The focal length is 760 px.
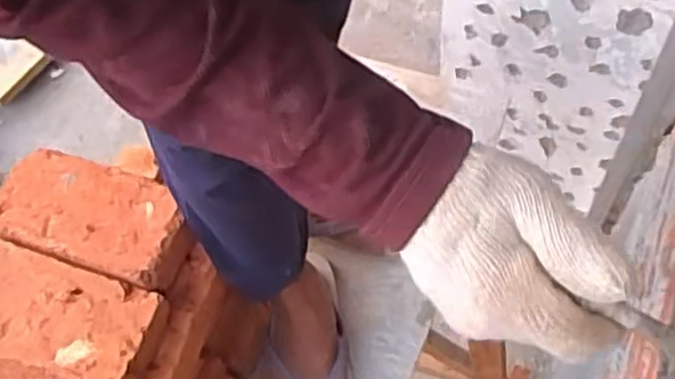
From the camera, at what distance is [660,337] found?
1.060ft

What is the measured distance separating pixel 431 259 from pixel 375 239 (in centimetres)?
55.3

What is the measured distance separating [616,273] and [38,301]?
54.6cm

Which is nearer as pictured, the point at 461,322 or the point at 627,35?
the point at 461,322

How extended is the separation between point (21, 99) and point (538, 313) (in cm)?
259.0

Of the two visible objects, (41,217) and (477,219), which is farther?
(41,217)

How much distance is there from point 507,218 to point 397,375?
58.3cm

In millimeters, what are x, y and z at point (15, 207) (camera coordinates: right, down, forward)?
(-309, 17, 745)

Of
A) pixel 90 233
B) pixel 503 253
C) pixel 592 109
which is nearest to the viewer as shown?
pixel 503 253

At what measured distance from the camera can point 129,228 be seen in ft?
2.339

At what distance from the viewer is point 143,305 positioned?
684mm

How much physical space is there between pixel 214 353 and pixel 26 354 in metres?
0.211

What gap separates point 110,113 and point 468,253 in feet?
7.576

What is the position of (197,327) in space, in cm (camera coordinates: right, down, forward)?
(-13.3, 13.1, 72.7)

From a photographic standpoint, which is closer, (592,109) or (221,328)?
(221,328)

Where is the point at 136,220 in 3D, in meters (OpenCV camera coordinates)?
(-0.187, 0.029, 0.716)

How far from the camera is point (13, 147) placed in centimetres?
253.8

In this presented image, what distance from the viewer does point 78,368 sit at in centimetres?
66.3

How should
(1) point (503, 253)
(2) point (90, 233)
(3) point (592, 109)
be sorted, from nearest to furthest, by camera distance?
(1) point (503, 253) → (2) point (90, 233) → (3) point (592, 109)

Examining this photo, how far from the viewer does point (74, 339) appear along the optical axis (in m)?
0.674

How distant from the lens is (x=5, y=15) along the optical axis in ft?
1.015

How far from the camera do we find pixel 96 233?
0.713 m

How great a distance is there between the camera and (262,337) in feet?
2.911
